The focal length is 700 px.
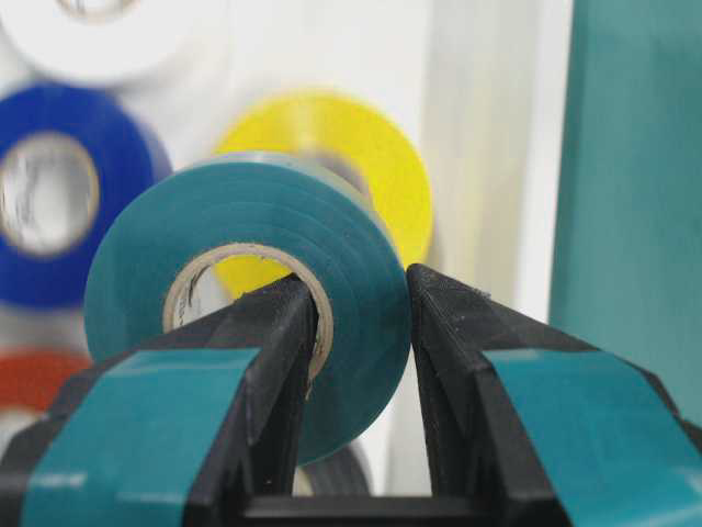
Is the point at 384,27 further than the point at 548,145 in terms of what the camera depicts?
Yes

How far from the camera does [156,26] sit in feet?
0.726

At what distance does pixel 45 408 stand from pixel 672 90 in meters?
0.233

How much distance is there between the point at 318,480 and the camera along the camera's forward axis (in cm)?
21.1

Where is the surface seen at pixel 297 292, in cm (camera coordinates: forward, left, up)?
(12.7, 0.8, -0.6)

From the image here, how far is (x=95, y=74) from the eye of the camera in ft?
0.734

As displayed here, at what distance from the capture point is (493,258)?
0.211m

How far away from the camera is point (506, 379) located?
3.47 inches

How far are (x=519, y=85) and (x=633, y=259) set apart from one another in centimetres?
7.0

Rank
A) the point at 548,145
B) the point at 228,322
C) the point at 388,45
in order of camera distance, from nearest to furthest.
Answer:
the point at 228,322
the point at 548,145
the point at 388,45

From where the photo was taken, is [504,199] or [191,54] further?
[191,54]

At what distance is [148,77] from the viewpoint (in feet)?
0.757

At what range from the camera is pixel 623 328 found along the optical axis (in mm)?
225

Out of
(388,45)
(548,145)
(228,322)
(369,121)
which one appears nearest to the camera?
(228,322)

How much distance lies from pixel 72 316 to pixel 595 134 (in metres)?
0.186

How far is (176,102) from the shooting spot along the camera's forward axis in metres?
0.240

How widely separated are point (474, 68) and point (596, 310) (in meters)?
0.089

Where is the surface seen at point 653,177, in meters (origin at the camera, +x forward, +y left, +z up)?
(0.228, -0.103, 0.027)

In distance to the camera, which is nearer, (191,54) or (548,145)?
(548,145)

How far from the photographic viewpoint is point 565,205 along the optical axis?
0.753ft

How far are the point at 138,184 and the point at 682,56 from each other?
0.601 ft

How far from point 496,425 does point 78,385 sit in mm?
51

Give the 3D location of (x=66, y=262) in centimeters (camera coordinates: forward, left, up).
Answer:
(21.9, 8.6, -0.1)
